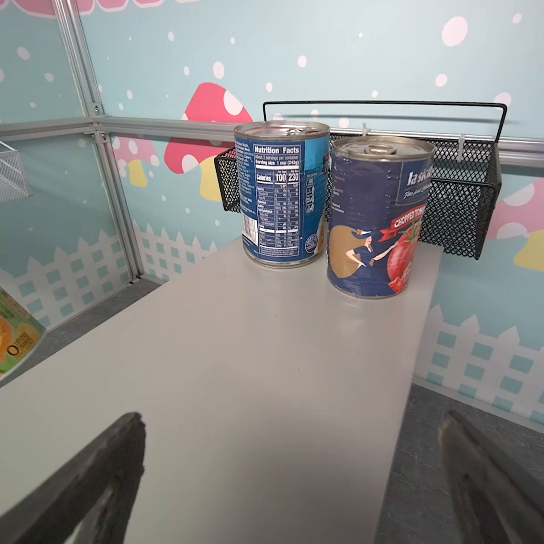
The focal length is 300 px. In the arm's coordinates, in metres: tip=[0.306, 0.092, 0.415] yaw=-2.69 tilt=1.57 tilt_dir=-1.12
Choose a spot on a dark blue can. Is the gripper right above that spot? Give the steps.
Dark blue can: at (381, 167)
Where the gripper would land: (285, 533)
Gap right in the picture ≈ 0.061 m
Gap up in the picture ≈ 0.143 m
Picture right, in the arm's axes = (cos(yaw), sin(yaw)) = (cos(-2.69), sin(-2.69)) = (-0.900, -0.436)
Picture up, in the arm's axes = (-sin(yaw), cos(yaw)) = (0.436, -0.900)
Move = gap right · picture right + gap up · picture up = 0.061 · (-0.900, -0.436) + 0.143 · (0.436, -0.900) = (0.007, -0.155) m
Target = tip + move = (0.306, 0.092) + (0.007, -0.155) = (0.313, -0.063) m
Length of the move = √(0.007² + (-0.155)²) = 0.155 m
Lined up (within 0.02 m)? 0.155 ≥ 0.02, so no
